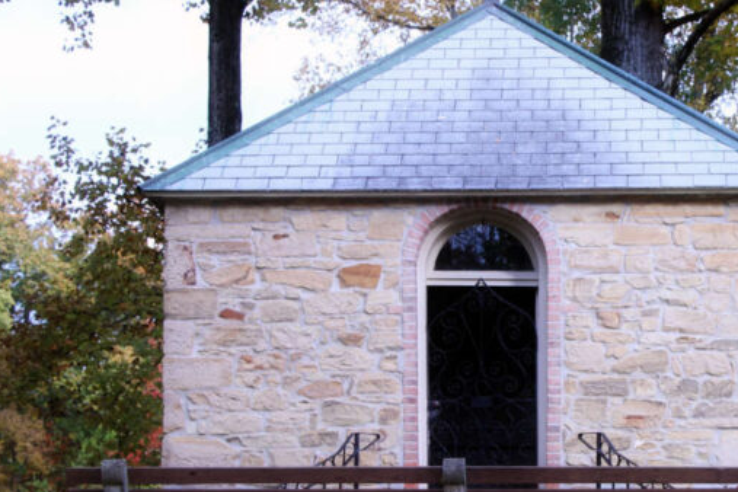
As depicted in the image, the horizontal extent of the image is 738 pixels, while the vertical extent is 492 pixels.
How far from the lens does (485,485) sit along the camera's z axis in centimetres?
1351

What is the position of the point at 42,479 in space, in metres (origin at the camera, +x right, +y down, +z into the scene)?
(-6.44, 4.63, 30.77)

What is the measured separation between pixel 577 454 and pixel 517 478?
10.9 feet

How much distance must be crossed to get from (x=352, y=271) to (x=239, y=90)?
27.2 ft

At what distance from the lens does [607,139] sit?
1345 centimetres

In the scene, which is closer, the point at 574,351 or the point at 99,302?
the point at 574,351

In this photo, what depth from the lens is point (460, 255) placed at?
1368 cm

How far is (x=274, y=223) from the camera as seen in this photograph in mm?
13262

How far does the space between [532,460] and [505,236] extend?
2.01 meters

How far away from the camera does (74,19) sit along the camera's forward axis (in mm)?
23339

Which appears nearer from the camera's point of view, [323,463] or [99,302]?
[323,463]

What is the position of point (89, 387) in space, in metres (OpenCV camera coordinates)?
(-4.11, 2.10, 22.93)

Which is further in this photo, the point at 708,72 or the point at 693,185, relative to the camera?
the point at 708,72

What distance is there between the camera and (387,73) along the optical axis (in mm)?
14384

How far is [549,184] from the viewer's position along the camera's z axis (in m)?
13.1

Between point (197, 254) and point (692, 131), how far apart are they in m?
4.46

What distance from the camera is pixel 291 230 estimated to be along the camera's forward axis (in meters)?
13.2

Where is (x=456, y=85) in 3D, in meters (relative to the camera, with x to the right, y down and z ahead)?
(0.81, -1.48, 14.18)

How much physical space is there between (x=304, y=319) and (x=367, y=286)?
1.98 feet

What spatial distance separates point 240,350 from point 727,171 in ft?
14.5

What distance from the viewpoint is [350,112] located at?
1397 centimetres
